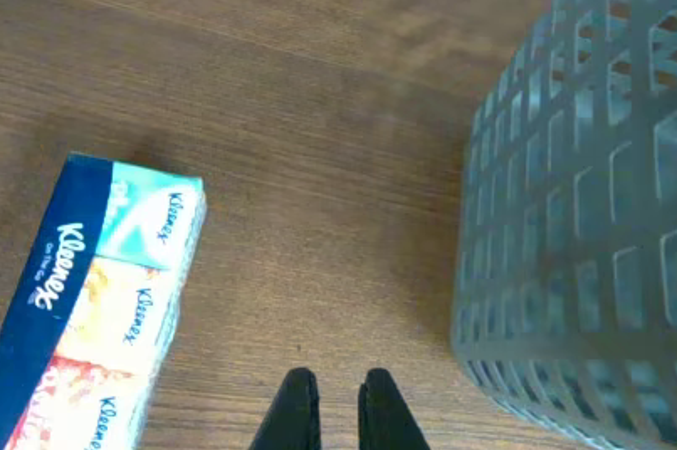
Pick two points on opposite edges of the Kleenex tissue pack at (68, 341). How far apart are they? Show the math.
Physical span ~ 7.7 cm
Opposite edges: (4, 321), (157, 370)
Span in the image = sqrt((157 - 4)**2 + (370 - 321)**2) = 161 px
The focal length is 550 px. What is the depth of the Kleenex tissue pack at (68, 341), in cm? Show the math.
Distance from the camera = focal length * physical span / span in the image = 550 * 7.7 / 161 = 26.3 cm
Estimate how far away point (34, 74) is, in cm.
35.6
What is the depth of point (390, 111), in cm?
41.1
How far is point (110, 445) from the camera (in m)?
0.26
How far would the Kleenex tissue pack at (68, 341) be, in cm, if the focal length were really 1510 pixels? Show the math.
Distance from the camera = focal length * physical span / span in the image = 1510 * 7.7 / 161 = 72.2 cm
